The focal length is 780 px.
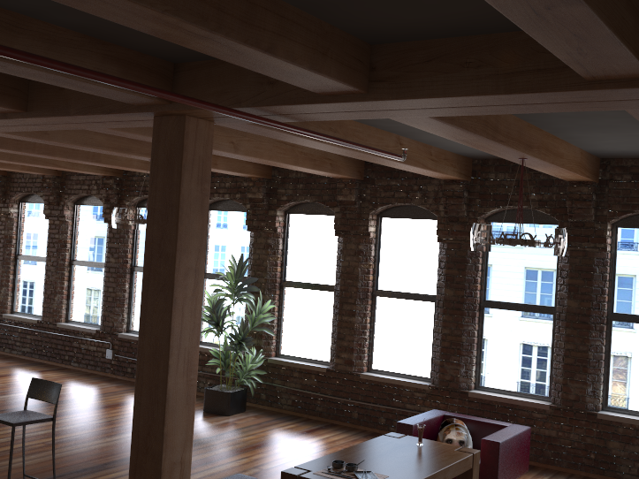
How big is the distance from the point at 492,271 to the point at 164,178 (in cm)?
503

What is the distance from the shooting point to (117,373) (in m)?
12.3

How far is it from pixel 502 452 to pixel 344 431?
2885mm

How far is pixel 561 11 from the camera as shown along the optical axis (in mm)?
2571

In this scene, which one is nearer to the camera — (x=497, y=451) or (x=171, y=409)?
(x=171, y=409)

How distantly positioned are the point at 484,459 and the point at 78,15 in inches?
205

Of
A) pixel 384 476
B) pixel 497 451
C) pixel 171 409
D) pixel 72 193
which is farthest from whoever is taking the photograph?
pixel 72 193

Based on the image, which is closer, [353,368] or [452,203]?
[452,203]

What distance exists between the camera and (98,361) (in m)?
12.6

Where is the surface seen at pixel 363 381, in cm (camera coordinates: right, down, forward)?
(56, 178, 984)

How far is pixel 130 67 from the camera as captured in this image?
15.6 feet

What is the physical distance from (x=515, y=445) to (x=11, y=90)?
5375 mm

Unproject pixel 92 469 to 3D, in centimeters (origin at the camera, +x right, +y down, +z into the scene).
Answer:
(-216, 219, 759)

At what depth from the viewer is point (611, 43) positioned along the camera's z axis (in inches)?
115

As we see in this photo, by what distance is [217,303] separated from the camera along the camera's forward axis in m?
10.1

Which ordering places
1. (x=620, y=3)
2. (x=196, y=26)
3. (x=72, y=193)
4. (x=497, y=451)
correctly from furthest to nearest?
(x=72, y=193), (x=497, y=451), (x=196, y=26), (x=620, y=3)

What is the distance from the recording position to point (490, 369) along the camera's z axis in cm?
909

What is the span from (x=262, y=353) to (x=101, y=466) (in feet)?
11.1

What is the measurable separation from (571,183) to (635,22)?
17.6 feet

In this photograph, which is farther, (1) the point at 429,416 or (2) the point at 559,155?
(1) the point at 429,416

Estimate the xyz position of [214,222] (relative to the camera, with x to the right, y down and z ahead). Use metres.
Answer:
(-1.55, -0.26, 11.59)

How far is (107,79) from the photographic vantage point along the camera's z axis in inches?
151

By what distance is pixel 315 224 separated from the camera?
34.7 ft
